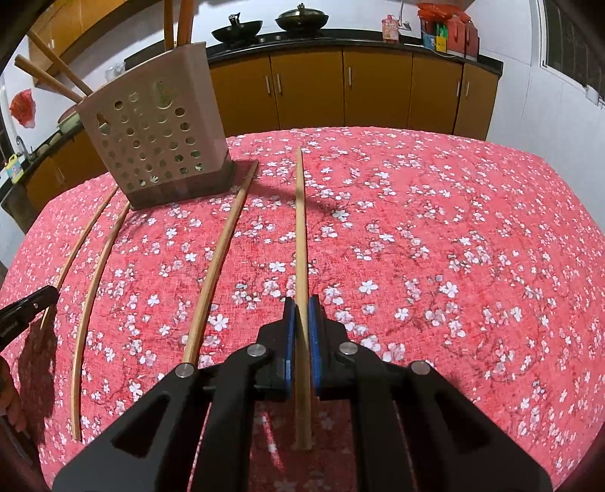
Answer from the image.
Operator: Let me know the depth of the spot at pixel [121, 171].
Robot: 17.6 centimetres
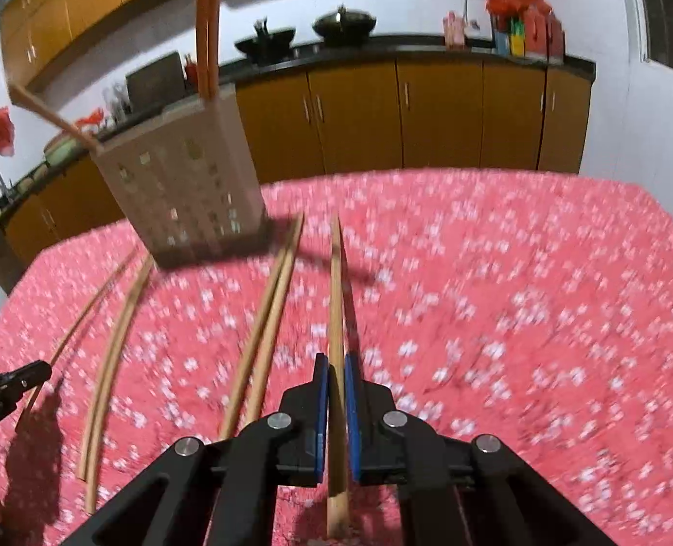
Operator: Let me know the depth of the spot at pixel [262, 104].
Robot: 112.8 centimetres
